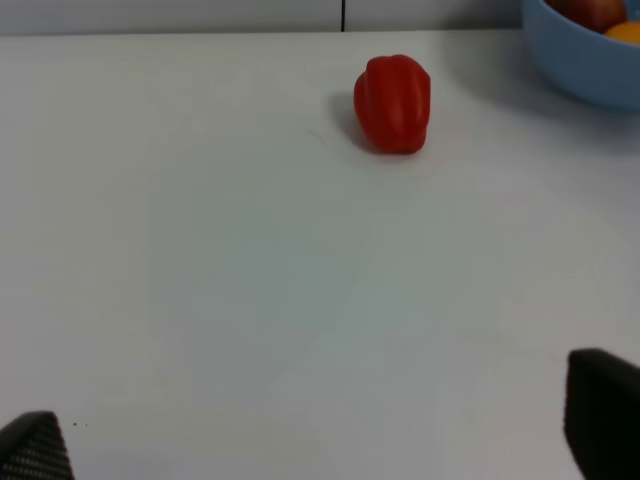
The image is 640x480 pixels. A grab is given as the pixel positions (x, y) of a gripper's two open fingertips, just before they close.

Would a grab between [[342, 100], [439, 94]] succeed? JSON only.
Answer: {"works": true}

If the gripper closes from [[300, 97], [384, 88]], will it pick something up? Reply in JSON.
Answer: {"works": false, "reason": "finger_hits_object"}

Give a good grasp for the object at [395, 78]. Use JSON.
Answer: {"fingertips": [[346, 104], [439, 102]]}

